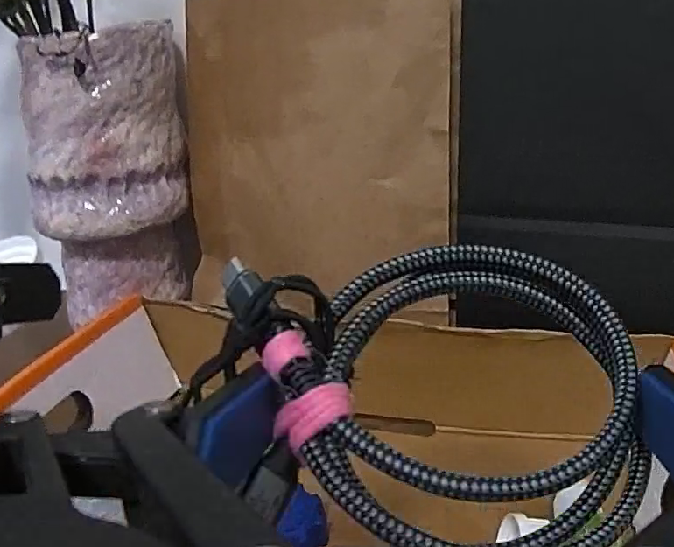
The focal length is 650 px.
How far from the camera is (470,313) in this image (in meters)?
0.359

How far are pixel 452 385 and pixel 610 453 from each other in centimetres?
23.8

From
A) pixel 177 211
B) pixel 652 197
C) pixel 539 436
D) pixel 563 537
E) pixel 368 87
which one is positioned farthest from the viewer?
pixel 177 211

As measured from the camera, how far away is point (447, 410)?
1.205 feet

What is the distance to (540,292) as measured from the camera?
0.503 feet

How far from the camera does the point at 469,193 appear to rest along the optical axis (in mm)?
338

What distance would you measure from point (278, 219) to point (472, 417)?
18.3cm

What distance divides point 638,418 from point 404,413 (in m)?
0.258

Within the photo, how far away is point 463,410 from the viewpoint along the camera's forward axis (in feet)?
1.196

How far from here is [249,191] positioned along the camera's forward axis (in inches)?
17.73

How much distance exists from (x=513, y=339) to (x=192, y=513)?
28.8 centimetres

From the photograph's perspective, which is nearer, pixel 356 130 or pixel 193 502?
pixel 193 502

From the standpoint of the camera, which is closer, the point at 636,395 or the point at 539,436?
the point at 636,395

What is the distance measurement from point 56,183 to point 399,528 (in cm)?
39.7

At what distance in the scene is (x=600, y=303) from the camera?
14.4cm

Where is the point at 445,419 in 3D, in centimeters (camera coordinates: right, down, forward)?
(6.1, 8.6, 37.1)

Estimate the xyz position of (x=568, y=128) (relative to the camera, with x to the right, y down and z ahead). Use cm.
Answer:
(11.6, -7.3, 30.8)

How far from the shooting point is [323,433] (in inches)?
5.05

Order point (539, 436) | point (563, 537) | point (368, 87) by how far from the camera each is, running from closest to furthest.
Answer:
1. point (563, 537)
2. point (539, 436)
3. point (368, 87)

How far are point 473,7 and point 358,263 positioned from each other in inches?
7.05

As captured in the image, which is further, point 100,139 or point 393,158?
point 100,139

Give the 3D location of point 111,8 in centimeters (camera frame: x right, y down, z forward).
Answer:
(-20.9, -22.6, 51.9)

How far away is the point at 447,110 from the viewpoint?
38.4 centimetres
